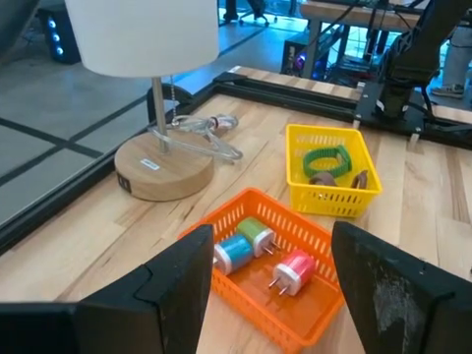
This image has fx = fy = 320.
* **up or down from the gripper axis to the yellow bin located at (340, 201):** Down.
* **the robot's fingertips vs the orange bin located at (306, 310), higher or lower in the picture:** Higher.
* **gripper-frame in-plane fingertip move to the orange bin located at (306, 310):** Right by 4.6 cm and down by 17.0 cm.
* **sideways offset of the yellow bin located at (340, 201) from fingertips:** Right by 10.4 cm.
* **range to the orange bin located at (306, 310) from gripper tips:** 23.3 cm.
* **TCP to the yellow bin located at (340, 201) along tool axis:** 26.6 cm.
